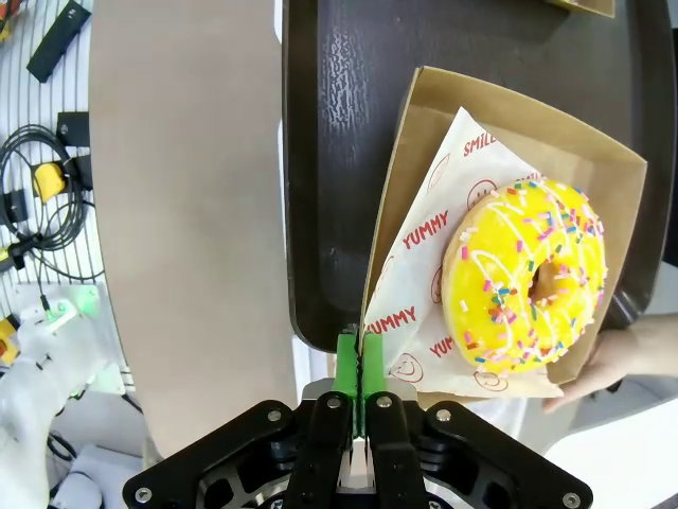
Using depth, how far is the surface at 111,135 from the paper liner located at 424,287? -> approx 0.427 metres
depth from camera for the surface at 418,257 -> It's 0.161 metres away.
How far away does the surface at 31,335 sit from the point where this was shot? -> Estimated at 0.513 metres.
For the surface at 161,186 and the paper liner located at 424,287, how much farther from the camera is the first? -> About 0.259 metres.
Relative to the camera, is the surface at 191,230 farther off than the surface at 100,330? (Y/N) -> N
